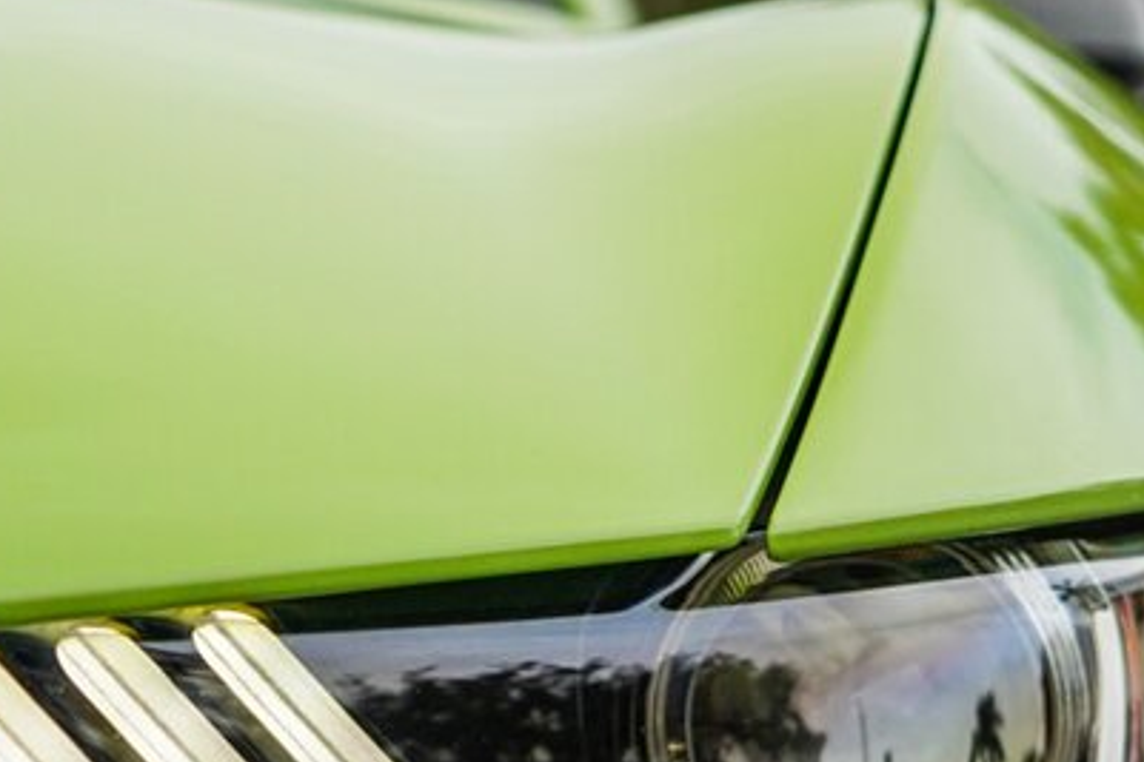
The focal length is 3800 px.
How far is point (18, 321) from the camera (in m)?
1.199
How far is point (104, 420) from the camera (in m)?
1.167
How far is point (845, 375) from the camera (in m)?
1.227
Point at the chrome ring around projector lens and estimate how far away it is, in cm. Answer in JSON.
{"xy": [871, 726], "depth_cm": 120.6}
